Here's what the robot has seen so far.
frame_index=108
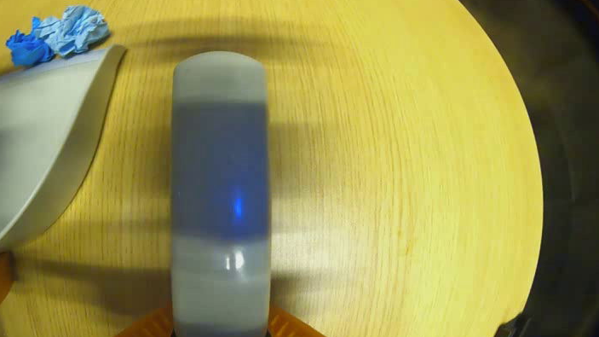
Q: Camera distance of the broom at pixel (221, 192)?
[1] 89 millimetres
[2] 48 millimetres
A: 1
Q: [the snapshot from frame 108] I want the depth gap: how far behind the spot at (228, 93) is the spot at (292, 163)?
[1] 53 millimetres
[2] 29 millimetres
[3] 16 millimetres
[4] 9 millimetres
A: 1
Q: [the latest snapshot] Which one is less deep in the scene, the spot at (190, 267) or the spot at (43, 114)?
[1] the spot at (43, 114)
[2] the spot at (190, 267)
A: 2
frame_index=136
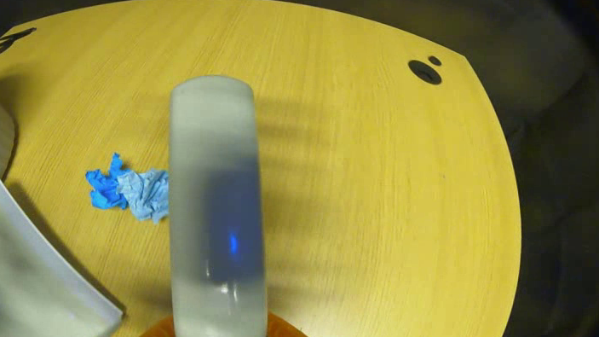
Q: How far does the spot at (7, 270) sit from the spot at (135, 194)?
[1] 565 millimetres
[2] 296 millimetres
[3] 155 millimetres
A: 3
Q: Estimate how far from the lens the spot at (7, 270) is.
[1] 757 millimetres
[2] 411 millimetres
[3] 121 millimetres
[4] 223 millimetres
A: 3
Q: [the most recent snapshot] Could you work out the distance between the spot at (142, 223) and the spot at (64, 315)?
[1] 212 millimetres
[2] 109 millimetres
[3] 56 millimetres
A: 2
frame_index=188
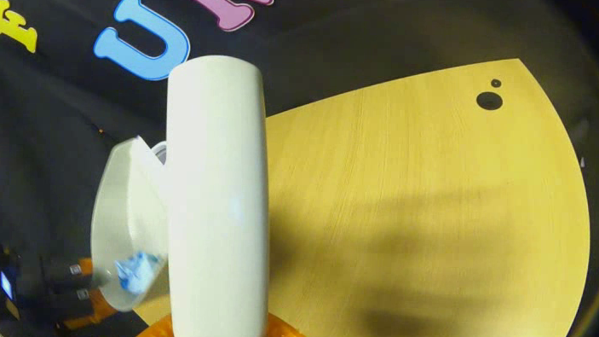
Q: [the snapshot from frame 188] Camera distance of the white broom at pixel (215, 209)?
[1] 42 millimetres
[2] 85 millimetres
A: 2
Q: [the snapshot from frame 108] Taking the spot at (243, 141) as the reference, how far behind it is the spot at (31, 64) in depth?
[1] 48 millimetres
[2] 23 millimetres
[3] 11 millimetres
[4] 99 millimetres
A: 2
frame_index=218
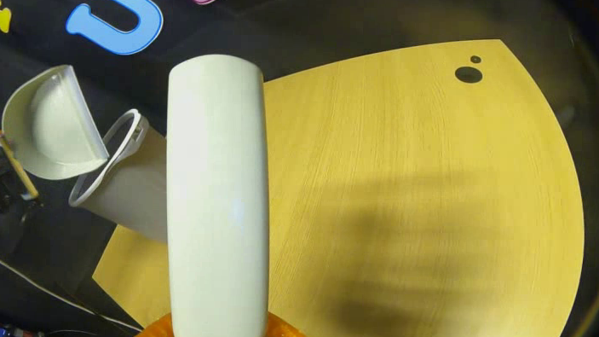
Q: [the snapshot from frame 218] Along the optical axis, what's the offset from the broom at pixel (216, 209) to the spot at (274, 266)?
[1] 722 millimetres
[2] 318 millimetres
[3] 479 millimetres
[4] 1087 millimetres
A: 2
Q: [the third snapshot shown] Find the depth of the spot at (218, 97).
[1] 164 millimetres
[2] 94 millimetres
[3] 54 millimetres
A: 2
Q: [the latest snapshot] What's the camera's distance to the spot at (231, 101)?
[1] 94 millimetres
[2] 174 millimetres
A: 1
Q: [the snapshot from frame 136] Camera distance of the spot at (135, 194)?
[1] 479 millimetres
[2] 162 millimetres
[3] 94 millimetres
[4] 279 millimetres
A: 2
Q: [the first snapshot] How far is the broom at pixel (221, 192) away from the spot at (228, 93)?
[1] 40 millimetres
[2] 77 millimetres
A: 1
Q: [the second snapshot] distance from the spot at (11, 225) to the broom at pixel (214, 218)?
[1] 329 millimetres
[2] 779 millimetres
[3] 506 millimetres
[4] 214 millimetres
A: 4
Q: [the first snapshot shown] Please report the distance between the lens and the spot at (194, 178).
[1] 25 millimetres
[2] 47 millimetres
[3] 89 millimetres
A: 3
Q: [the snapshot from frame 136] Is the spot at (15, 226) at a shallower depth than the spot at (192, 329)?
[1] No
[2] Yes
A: 1
